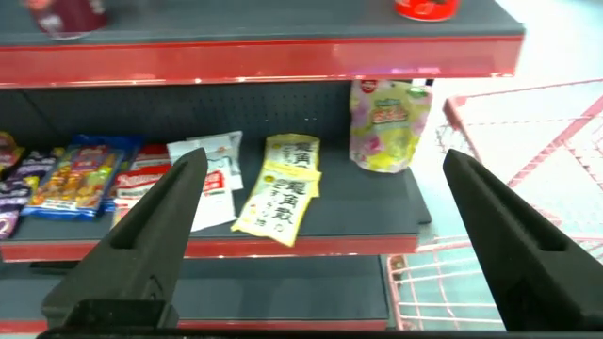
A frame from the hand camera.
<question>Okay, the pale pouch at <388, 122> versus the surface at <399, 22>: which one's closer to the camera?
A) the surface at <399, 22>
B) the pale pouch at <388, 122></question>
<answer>A</answer>
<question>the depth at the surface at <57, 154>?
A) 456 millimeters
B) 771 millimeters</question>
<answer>B</answer>
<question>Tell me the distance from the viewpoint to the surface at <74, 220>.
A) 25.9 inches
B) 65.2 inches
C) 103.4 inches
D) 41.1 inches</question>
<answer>A</answer>
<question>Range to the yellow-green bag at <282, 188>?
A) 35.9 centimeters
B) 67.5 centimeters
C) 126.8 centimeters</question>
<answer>B</answer>
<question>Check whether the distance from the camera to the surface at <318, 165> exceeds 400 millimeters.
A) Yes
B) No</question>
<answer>A</answer>
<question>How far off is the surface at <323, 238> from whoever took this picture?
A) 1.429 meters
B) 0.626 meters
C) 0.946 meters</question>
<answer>B</answer>
